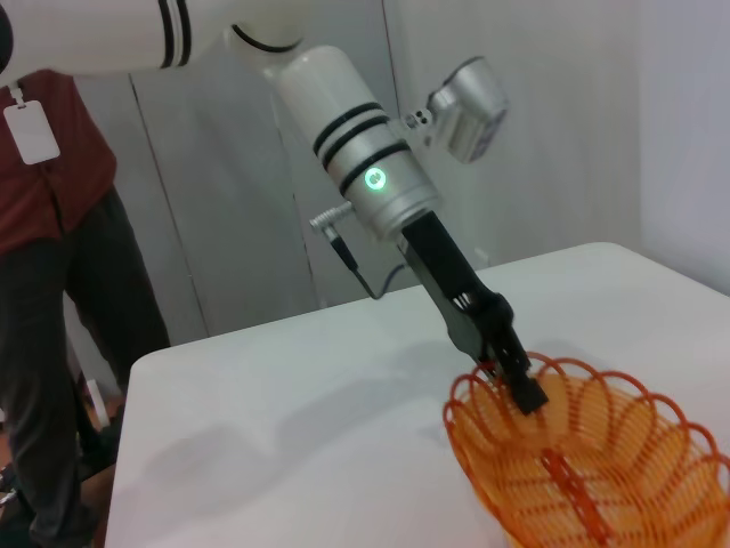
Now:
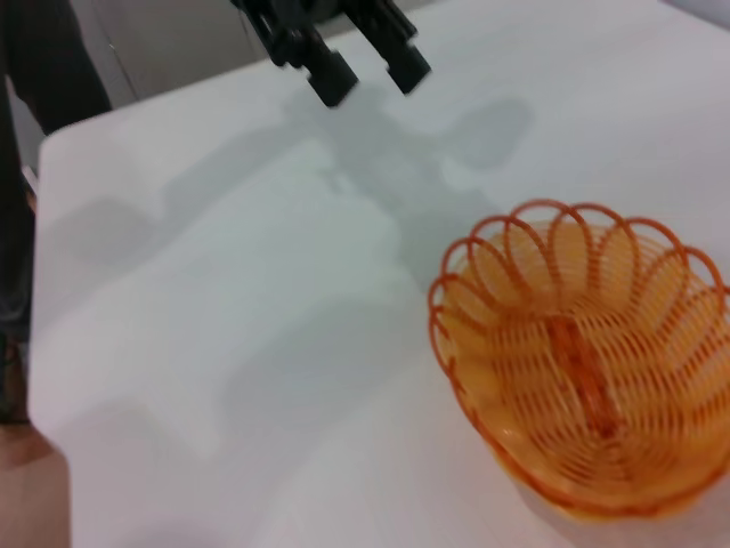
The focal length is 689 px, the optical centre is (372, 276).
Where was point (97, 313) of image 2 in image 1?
[166, 526]
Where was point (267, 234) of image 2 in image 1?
[331, 461]
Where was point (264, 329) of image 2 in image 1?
out of view
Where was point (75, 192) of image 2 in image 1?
[158, 409]
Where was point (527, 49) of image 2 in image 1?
[574, 311]
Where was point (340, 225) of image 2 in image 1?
[400, 458]
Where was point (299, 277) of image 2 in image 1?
[360, 506]
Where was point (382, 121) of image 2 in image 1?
[442, 364]
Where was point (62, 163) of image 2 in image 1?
[149, 383]
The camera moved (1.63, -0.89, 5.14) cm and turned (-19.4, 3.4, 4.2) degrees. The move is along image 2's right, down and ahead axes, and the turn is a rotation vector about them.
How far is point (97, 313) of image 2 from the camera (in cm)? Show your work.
In image 1: (166, 526)
Lens distortion: small
Corrected for the turn = (166, 526) rotated by (19.4, -3.4, -4.2) degrees = (145, 300)
Parallax in x = 145 - 97 = 48 px
Pixels from centre = 145 - 372 = -227 px
Depth = (focal length × move right - pixels from centre × move ahead) / parallax = (689 × 1.63 - (-227) × 5.14) / 48 = (1123.07 - (-1166.78)) / 48 = 2289.85 / 48 = 47.7 cm
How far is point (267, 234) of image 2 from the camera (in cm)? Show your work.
In image 1: (331, 461)
Lens distortion: small
Corrected for the turn = (331, 461) rotated by (19.4, -3.4, -4.2) degrees = (296, 228)
Parallax in x = 296 - 267 = 29 px
Pixels from centre = 296 - 372 = -76 px
Depth = (focal length × move right - pixels from centre × move ahead) / parallax = (689 × 1.63 - (-76) × 5.14) / 29 = (1123.07 - (-390.64)) / 29 = 1513.71 / 29 = 52.2 cm
